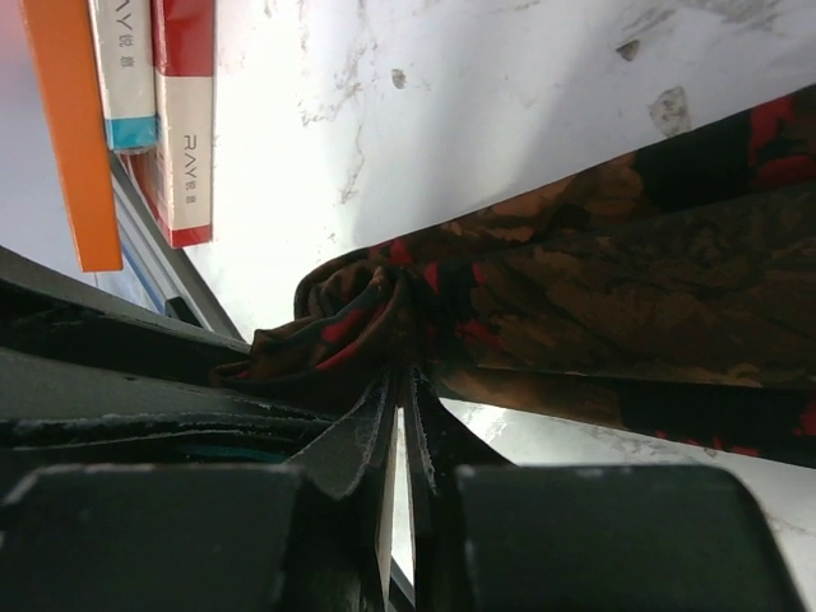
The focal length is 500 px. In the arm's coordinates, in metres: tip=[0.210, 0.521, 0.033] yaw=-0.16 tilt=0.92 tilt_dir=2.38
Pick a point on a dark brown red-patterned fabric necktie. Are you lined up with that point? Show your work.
Dark brown red-patterned fabric necktie: pixel (635, 293)
Going straight down, the gripper lands at: (443, 355)
Gap right in the picture ~ 0.063 m
Gap up in the picture ~ 0.044 m
Picture right, in the arm's axes = (cos(yaw), sin(yaw)) = (cos(-0.16), sin(-0.16)) = (0.987, -0.159)
Picture up, in the arm's axes = (-sin(yaw), cos(yaw)) = (0.159, 0.987)
Move = gap right * picture right + gap up * picture up = 0.063 * (0.987, -0.159) + 0.044 * (0.159, 0.987) = (0.069, 0.033) m
Target = tip + move = (0.210, 0.521) + (0.069, 0.033) = (0.279, 0.554) m
Distance to move = sqrt(0.069**2 + 0.033**2) = 0.076 m
Lined up (within 0.02 m)? 0.076 >= 0.02, so no
